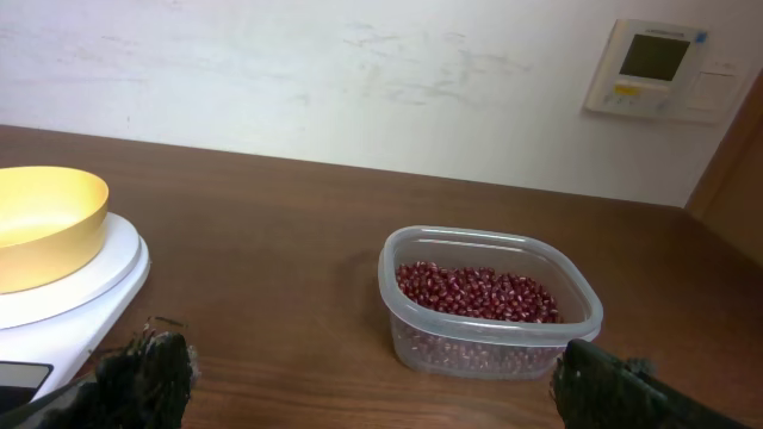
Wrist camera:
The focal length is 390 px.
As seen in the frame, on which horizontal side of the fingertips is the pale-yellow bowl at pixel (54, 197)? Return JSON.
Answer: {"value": "left"}
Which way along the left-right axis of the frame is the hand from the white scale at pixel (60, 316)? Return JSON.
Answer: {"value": "right"}
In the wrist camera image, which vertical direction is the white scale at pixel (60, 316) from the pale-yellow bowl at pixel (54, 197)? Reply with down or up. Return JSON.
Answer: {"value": "down"}
